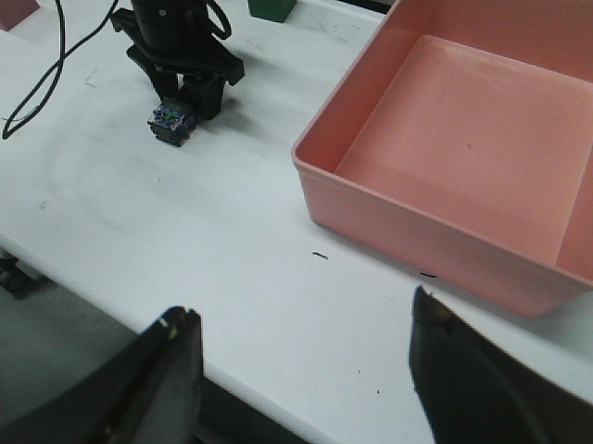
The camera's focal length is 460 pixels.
Say the depth of the surface at (273, 323). Give it in centimeters. Tell me briefly.
Answer:
It's 39.3 centimeters away.
The surface at (120, 64) is it farther from camera than the surface at (70, 389)? Reply YES or NO.
Answer:
YES.
So how far away from us is the surface at (394, 242) in this picture in centimeters? Tell me briefly.
Answer:
It's roughly 38.5 centimeters from the lens.
